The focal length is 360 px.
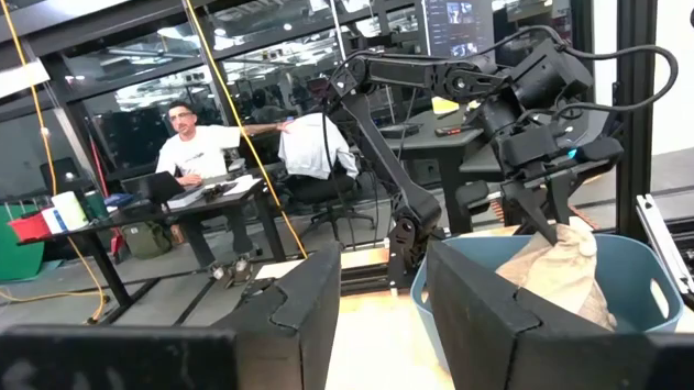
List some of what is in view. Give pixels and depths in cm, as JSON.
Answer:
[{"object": "table", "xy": [239, 197], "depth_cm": 194.8}]

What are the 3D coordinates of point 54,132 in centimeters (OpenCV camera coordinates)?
(-309.9, -66.5, 376.4)

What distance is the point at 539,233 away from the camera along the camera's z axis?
415 mm

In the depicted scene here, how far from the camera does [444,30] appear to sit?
45.56 inches

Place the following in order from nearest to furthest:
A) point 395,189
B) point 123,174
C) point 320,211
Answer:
1. point 395,189
2. point 320,211
3. point 123,174

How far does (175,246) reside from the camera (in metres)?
3.736

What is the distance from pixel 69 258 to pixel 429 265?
16.868 feet

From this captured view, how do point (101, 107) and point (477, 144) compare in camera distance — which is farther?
point (101, 107)

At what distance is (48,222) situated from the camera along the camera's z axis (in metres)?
2.183

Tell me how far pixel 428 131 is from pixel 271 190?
126.3 cm

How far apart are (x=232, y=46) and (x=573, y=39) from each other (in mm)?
3188

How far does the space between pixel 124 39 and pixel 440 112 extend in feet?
11.577

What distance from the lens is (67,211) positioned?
217.0cm

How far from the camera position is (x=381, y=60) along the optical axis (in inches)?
22.59

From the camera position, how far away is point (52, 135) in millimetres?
3773

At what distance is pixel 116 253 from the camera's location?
3.694 meters

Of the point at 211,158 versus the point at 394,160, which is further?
the point at 211,158

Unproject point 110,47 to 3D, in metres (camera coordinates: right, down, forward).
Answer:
(-2.412, -1.504, 3.628)
